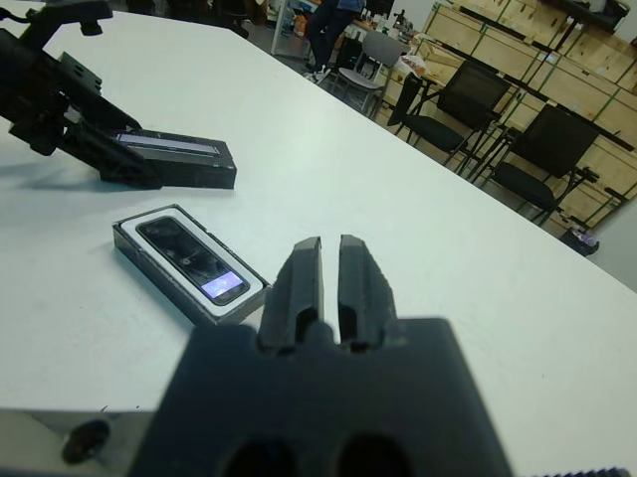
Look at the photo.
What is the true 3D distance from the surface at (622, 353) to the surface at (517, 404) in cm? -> About 23.4 centimeters.
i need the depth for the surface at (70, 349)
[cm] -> About 15.7 centimeters.
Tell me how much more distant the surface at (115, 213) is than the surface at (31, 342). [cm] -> About 8.1 centimeters.
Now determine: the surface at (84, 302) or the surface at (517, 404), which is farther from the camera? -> The surface at (517, 404).
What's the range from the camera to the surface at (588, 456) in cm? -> About 22.5 centimeters.
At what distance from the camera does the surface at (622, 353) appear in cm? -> About 34.9 centimeters.
